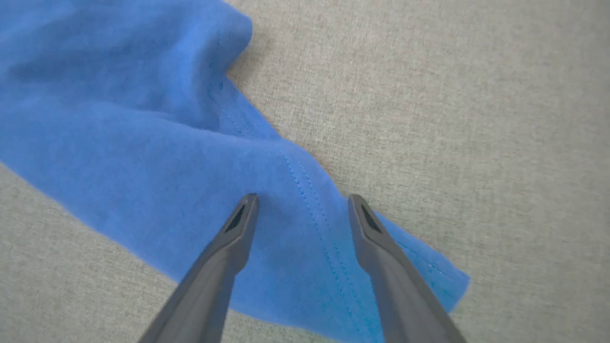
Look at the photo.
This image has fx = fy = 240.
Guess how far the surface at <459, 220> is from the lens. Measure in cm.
Roughly 12.6 cm.
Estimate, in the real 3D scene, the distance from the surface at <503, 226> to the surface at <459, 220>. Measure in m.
I'd say 0.026 m.
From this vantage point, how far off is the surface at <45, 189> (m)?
It's 0.120 m away.
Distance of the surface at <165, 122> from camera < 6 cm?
no
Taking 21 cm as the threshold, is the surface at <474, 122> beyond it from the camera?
no
